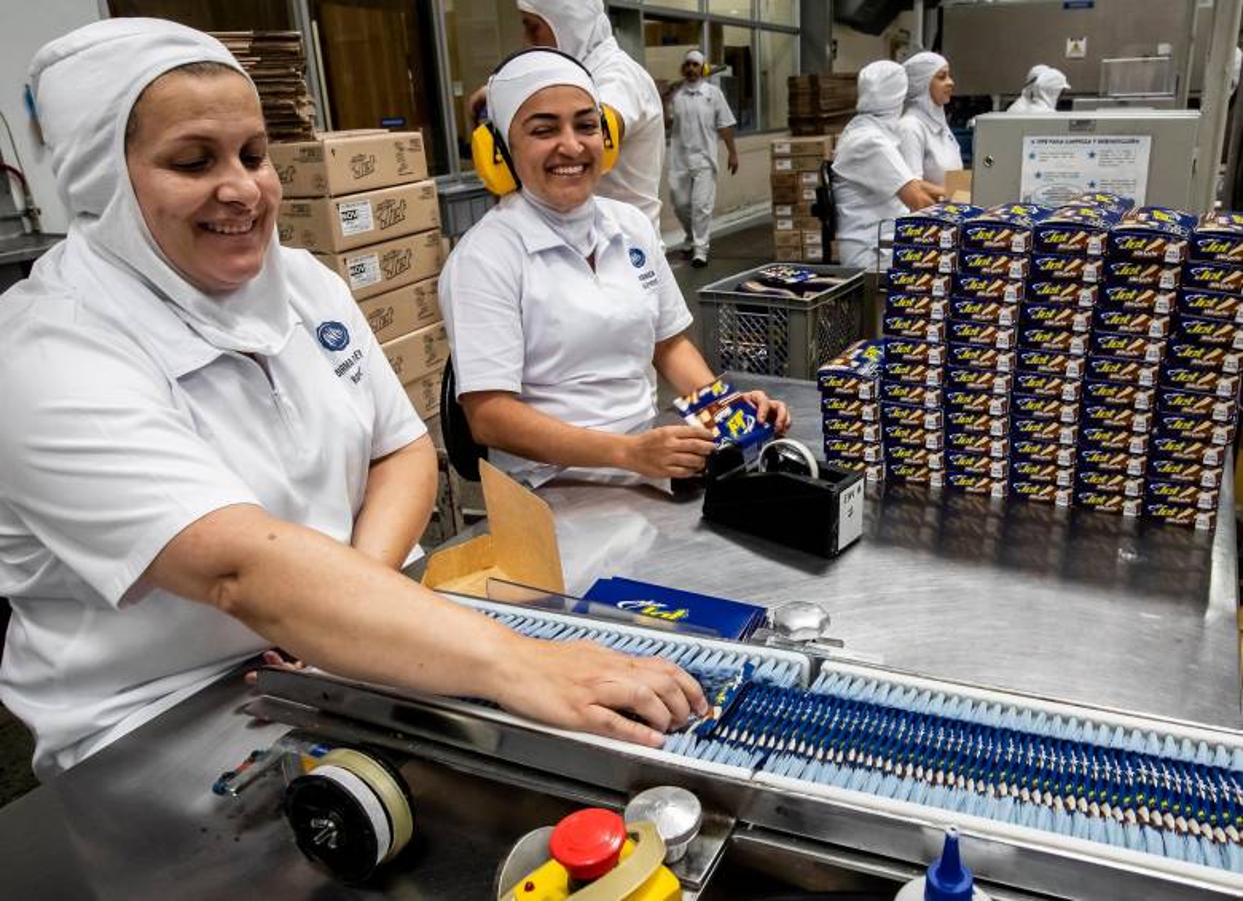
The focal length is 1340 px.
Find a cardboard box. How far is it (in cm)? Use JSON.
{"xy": [359, 217], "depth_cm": 355.3}
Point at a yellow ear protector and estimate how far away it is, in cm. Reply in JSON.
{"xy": [499, 150], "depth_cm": 215.0}
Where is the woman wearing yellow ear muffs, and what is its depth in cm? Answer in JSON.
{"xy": [568, 297], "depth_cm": 212.2}
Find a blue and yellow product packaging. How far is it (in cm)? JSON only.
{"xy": [1003, 228], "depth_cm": 170.9}
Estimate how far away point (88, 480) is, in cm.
141.9
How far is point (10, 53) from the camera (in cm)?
317.3
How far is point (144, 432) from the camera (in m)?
1.433
